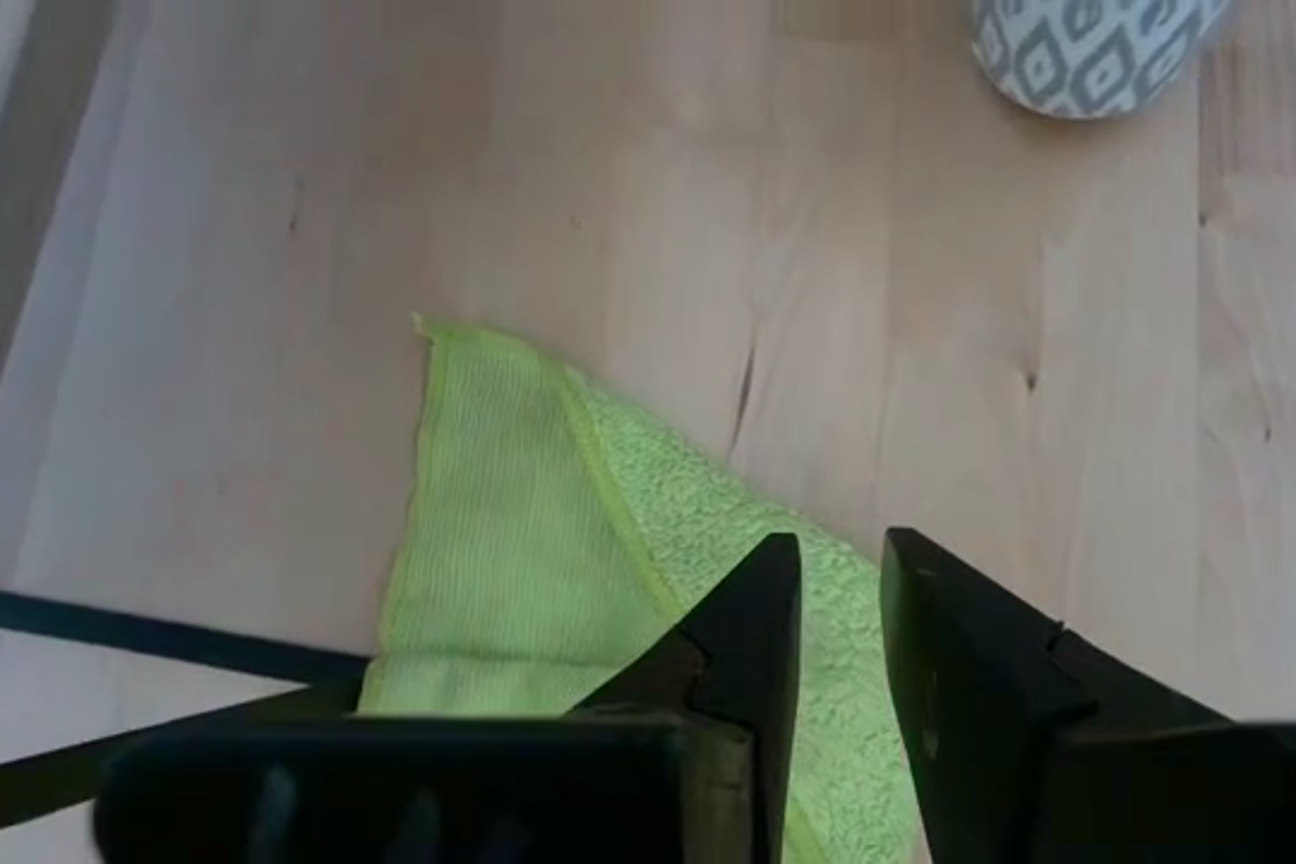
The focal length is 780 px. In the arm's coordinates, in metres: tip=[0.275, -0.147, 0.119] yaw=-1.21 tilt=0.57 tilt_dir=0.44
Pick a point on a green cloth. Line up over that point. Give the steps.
Green cloth: at (519, 553)
Where the gripper would land: (811, 593)
Gap right in the picture: about -0.088 m
Gap up in the picture: about 0.012 m
Picture right, in the arm's axes = (cos(yaw), sin(yaw)) = (cos(-1.21), sin(-1.21)) = (0.353, -0.936)
Picture up, in the arm's axes = (-sin(yaw), cos(yaw)) = (0.936, 0.353)
Move = gap right * picture right + gap up * picture up = -0.088 * (0.353, -0.936) + 0.012 * (0.936, 0.353) = (-0.020, 0.087) m
Target = tip + move = (0.275, -0.147) + (-0.020, 0.087) = (0.255, -0.060) m
Length of the move = sqrt((-0.020)^2 + 0.087^2) = 0.089 m
Lined up to begin with (within 0.02 m)? 0.089 >= 0.02, so no
